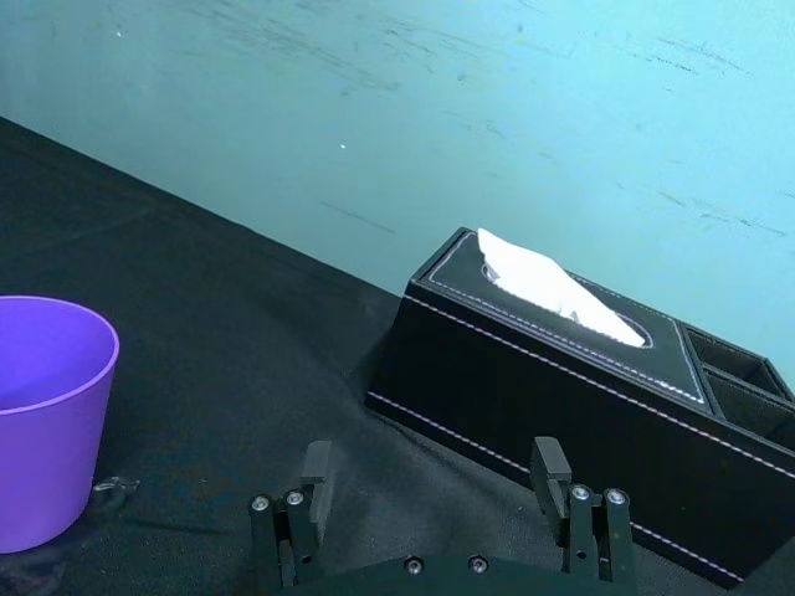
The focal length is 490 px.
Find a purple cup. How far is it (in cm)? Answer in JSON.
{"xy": [46, 419], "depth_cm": 15.0}
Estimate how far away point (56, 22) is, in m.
0.780
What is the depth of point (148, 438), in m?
0.245
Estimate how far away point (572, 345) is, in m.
0.264
